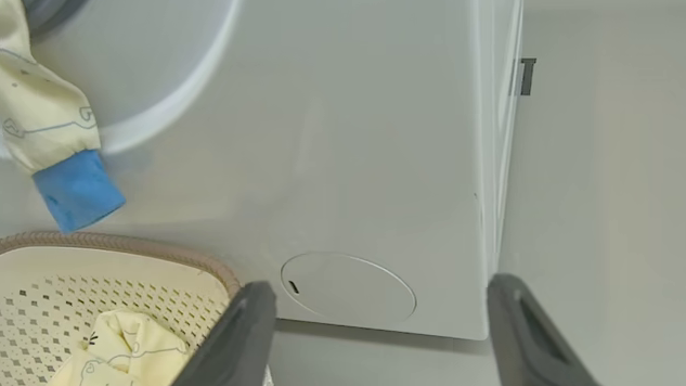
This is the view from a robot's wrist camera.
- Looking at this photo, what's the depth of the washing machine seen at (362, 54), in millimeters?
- The distance from the camera to the washing machine seen at (362, 54) is 247 mm.
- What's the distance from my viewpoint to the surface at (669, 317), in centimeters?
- Along the camera's viewing axis, the surface at (669, 317) is 42.7 cm out.
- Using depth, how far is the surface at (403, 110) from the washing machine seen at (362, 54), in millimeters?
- The straight-line distance between the surface at (403, 110) and the washing machine seen at (362, 54) is 35 mm.
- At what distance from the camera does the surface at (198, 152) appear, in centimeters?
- The surface at (198, 152) is at a depth of 33.1 cm.
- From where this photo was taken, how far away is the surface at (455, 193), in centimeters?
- From where the picture was taken, the surface at (455, 193) is about 29.7 cm away.
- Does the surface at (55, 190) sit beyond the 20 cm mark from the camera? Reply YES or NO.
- YES
